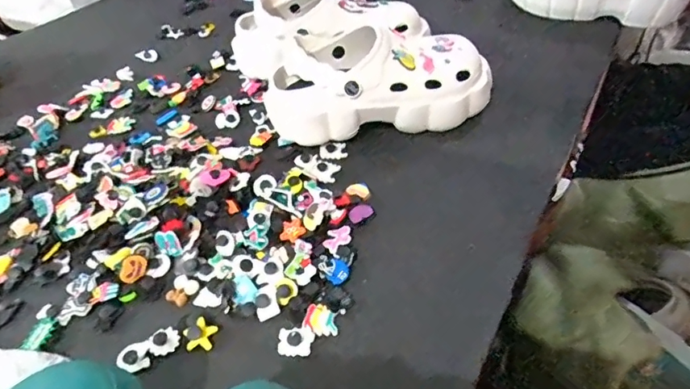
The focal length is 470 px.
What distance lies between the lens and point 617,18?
74.4 centimetres

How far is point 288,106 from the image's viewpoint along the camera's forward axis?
526 mm

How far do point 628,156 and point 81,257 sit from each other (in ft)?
3.306

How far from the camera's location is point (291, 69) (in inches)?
20.30

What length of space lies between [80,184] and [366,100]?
333mm

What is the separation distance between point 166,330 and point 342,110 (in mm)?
281

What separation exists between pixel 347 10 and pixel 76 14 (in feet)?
2.399

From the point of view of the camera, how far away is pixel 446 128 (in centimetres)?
55.1

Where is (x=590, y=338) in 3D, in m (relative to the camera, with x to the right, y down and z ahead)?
(0.272, 0.160, 0.518)

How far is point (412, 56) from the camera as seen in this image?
1.743ft

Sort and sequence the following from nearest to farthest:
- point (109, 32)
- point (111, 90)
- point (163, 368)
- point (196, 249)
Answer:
point (163, 368)
point (196, 249)
point (111, 90)
point (109, 32)

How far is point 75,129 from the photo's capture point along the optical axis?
61.8 cm

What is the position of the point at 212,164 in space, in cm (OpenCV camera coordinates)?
(-14.6, -3.3, 51.4)

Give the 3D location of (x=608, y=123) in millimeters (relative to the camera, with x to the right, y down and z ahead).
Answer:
(538, -144, 954)

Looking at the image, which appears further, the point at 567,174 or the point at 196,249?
the point at 567,174

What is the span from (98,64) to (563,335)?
3.217 ft

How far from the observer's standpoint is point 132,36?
102.6 cm

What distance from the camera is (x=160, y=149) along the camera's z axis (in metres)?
0.550

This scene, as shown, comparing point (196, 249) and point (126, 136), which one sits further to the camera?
point (126, 136)

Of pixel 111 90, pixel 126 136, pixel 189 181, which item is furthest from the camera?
pixel 111 90

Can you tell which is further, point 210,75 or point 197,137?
point 210,75

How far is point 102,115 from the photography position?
0.640m

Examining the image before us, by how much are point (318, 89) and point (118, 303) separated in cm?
28.7
